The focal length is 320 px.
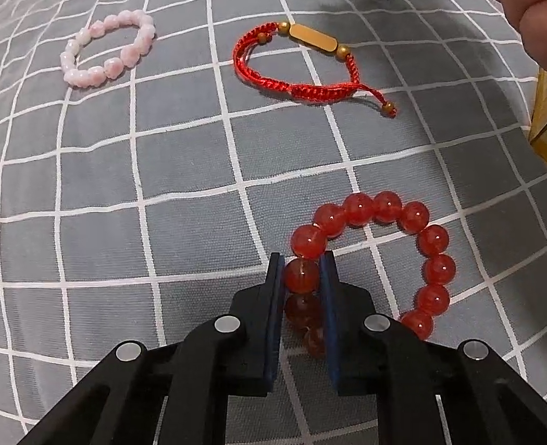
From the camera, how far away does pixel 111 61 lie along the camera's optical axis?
0.500 ft

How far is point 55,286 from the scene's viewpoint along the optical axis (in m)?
0.128

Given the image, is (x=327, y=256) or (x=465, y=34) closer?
(x=327, y=256)

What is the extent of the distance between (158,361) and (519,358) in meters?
0.149

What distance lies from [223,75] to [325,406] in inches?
6.47

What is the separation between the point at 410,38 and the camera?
0.555 feet

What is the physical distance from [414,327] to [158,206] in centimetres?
12.2

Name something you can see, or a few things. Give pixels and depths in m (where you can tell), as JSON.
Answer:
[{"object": "red bead bracelet", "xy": [386, 258]}, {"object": "pink bead bracelet", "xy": [110, 47]}, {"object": "red braided cord bracelet", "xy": [303, 68]}, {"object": "grey bedsheet", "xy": [95, 211], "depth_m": 0.139}]

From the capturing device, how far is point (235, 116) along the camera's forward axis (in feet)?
0.493

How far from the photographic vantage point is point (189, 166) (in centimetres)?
14.4

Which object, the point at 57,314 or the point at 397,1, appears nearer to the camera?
the point at 57,314

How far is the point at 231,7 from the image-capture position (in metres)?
0.177

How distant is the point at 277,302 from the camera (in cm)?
8.8

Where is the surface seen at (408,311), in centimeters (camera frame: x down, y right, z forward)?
(3.8, 5.5, 12.2)

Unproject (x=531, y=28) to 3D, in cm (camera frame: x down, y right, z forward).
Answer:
(-5.6, 7.7, 5.9)

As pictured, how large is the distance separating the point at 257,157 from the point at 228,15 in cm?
10.8

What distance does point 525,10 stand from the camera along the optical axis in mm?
60

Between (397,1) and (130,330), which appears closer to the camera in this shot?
(130,330)
